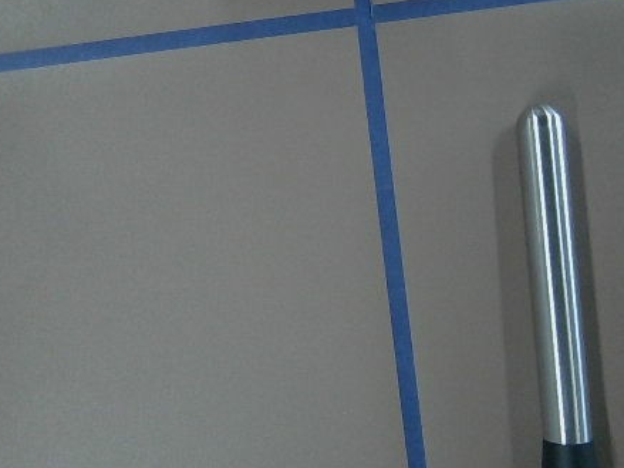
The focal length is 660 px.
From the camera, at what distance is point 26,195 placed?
0.374 metres

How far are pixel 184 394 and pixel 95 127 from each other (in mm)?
155

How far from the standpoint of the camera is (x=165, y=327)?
369 mm

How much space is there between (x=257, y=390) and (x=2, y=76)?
0.223 metres

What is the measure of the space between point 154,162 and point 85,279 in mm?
75

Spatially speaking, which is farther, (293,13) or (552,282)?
(293,13)

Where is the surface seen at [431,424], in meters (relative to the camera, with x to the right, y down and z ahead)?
(0.065, 0.104, 0.358)

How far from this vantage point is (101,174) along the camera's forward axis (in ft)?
1.213

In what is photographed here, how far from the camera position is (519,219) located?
35.1cm

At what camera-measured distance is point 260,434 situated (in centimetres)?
36.7

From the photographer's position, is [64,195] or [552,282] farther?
[64,195]

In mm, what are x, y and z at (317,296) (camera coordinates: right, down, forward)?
(3, 34, 362)

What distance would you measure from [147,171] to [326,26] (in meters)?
0.125

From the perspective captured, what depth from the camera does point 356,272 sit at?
1.179 feet

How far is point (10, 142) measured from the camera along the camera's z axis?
0.373 meters

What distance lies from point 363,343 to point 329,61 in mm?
154

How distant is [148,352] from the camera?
371 mm

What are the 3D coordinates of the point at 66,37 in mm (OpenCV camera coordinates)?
(-134, -107, 369)

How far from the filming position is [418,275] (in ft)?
1.170

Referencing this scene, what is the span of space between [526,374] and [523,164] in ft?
0.373
